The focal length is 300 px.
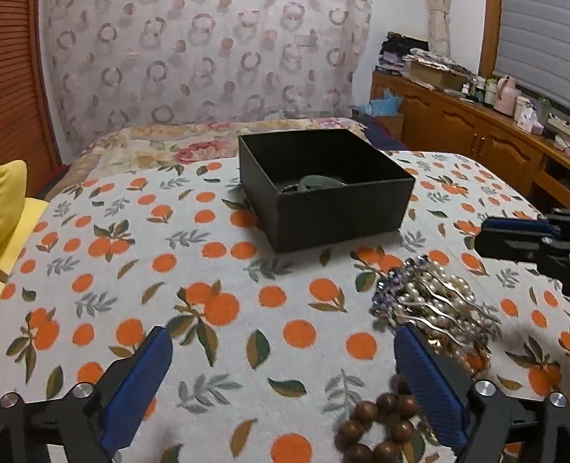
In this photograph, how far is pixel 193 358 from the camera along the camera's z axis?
15.9cm

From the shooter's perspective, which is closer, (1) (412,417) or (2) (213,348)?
(1) (412,417)

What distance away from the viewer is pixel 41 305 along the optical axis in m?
0.173

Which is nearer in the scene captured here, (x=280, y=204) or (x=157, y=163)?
(x=280, y=204)

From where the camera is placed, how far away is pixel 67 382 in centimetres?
13.1

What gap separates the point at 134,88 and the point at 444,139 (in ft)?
6.636

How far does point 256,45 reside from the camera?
1.757 m

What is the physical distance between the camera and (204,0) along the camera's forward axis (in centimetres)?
146.1

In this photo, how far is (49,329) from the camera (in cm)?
15.8

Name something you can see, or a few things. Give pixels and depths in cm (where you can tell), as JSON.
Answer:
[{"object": "wooden cabinet", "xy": [471, 139], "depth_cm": 132.8}, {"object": "black open box", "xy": [323, 203], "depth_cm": 21.8}, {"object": "orange-print cloth", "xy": [213, 304], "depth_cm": 19.3}, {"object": "brown wooden bead bracelet", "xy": [381, 430]}]

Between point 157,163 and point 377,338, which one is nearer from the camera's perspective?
point 377,338

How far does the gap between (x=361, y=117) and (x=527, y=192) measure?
968 millimetres

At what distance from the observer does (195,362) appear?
158mm

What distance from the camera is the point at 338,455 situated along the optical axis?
0.386 feet

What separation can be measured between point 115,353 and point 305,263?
0.508 feet

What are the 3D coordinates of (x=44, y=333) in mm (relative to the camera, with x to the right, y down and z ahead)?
(-178, 72, 155)

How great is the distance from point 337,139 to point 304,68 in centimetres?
193.0

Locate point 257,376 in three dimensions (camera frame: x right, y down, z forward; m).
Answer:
(-0.016, 0.082, 0.154)
